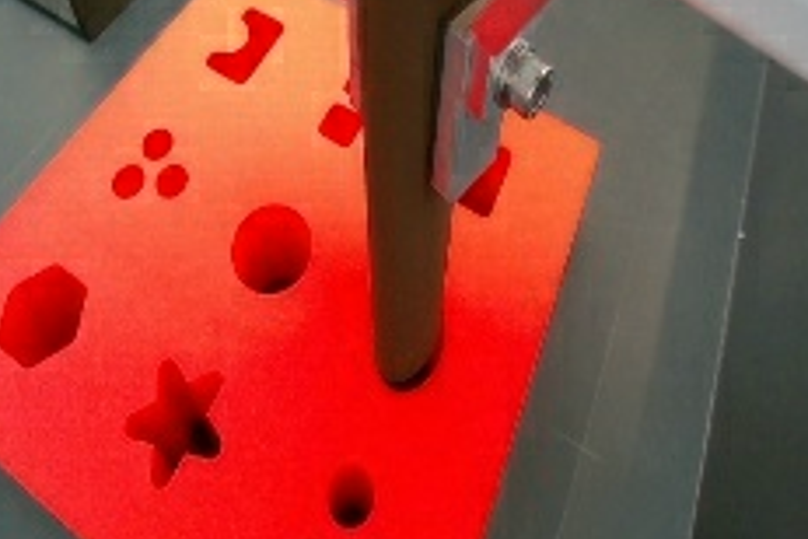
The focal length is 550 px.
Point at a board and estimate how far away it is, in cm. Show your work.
Location: (89, 197)
Edge pixels: (20, 204), (505, 454)
Size in the image = sqrt((505 - 20)^2 + (454 - 204)^2) = 546 px
True size ≈ 22.6 cm
Depth = focal length * true size / size in the image = 550 * 22.6 / 546 = 22.8 cm
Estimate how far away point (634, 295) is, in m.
0.30
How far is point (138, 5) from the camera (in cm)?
38.3
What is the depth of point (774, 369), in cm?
24.5
